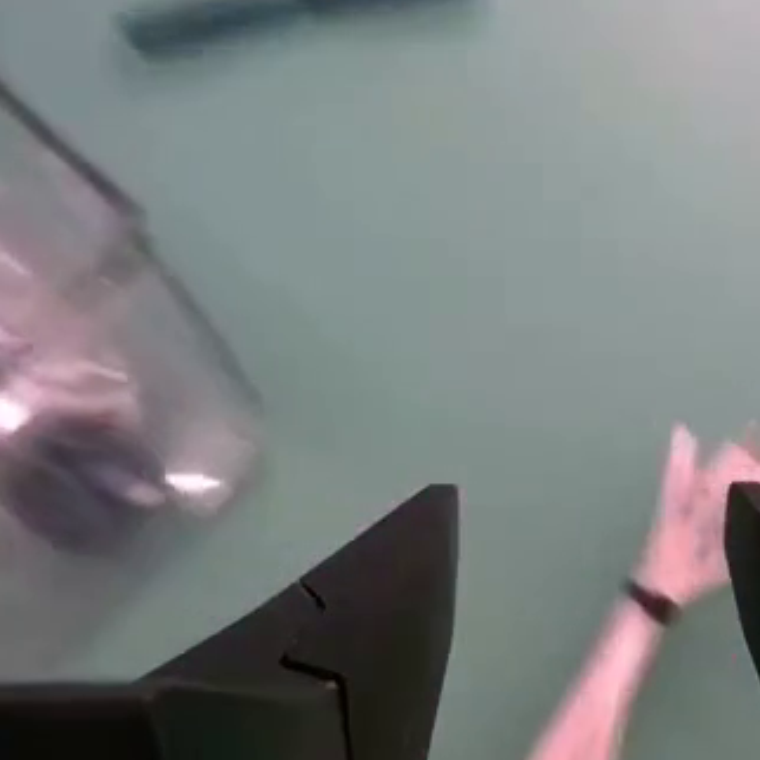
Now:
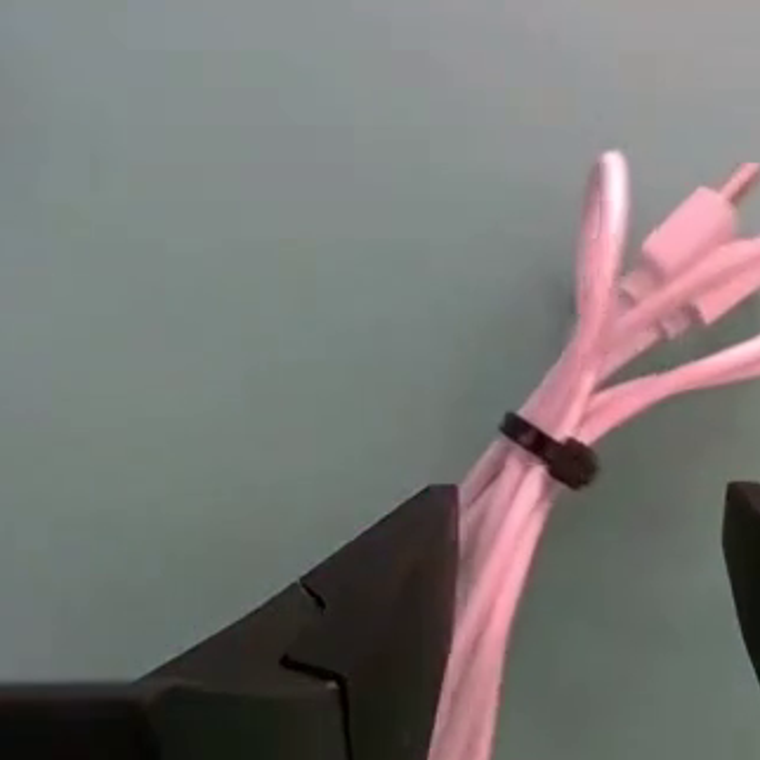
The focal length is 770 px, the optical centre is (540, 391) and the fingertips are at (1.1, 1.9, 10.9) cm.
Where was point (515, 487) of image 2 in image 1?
[622, 626]
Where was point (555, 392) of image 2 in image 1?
[649, 562]
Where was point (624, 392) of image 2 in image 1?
[691, 568]
